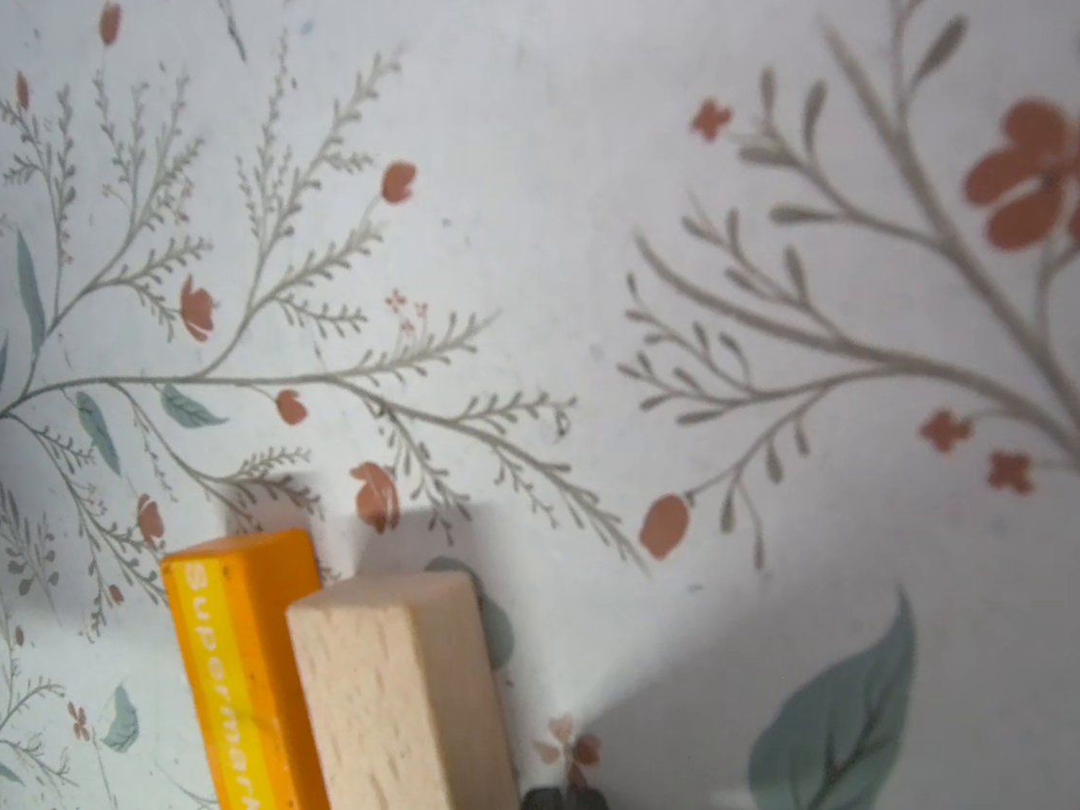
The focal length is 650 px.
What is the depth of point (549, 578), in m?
0.095
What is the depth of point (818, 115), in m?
0.066
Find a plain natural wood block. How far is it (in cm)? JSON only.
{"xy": [402, 702], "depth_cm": 9.4}
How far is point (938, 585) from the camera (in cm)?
6.8
